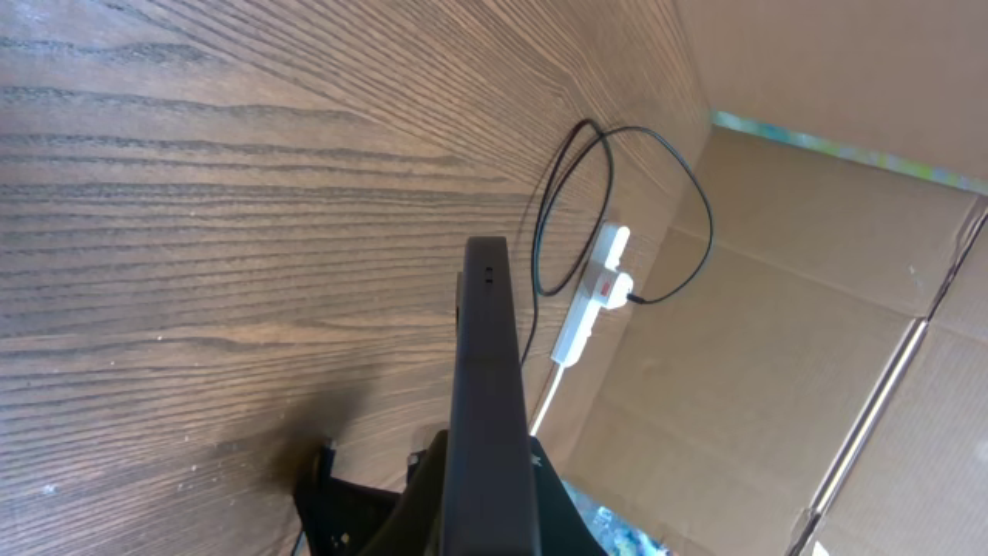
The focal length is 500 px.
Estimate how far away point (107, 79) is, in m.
0.171
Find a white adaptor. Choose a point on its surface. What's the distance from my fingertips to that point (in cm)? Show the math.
Where the fingertips would meet: at (490, 456), depth ≈ 9.5 cm
White adaptor: at (605, 286), depth ≈ 65.2 cm
Ahead = object depth − fingertip depth = 65.2 − 9.5 = 55.7 cm
Right of the fingertips ≈ 14.4 cm
Down from the fingertips ≈ -2.4 cm
Distance = √(ahead² + right² + down²) = √(55.7² + 14.4² + (-2.4)²) = 57.6 cm
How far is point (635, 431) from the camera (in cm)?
104.3
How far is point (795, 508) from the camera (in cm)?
89.8
